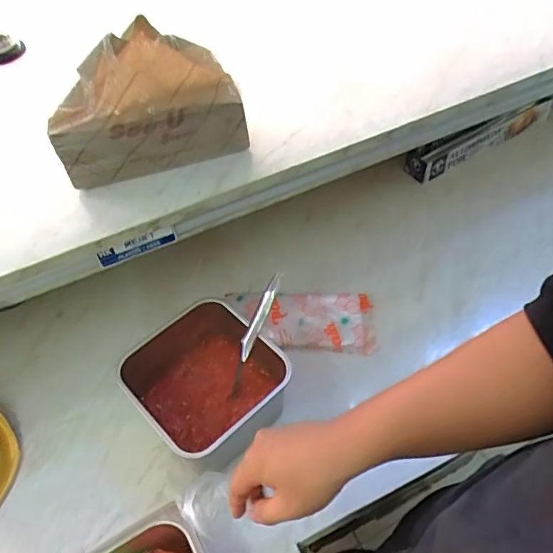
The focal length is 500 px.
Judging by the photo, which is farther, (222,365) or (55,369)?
(55,369)

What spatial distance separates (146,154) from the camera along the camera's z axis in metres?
0.58

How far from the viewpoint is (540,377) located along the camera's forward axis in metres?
0.36

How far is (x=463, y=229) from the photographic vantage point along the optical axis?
861mm

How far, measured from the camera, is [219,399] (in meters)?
0.60

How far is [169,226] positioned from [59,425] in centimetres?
29.6

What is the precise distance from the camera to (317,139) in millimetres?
615

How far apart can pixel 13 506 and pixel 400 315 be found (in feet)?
1.82

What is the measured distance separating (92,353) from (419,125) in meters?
0.57

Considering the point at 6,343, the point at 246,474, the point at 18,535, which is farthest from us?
the point at 6,343

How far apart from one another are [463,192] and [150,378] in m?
0.63

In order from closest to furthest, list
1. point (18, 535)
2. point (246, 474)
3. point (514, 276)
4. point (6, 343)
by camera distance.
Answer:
1. point (246, 474)
2. point (18, 535)
3. point (6, 343)
4. point (514, 276)

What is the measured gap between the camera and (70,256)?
1.809 feet

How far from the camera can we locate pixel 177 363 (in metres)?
0.63

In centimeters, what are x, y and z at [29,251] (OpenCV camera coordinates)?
(-27.2, -2.7, 54.7)

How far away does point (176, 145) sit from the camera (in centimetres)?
58.9

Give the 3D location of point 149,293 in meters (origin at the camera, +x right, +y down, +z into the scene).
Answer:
(-0.199, 0.027, 0.776)

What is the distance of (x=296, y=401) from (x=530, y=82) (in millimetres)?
557

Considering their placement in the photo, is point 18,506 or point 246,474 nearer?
point 246,474

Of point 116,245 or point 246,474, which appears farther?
point 116,245

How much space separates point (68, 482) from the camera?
1.961ft

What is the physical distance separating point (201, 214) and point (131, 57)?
0.19 m

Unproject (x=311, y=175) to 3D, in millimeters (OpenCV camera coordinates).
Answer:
(45, -132, 649)
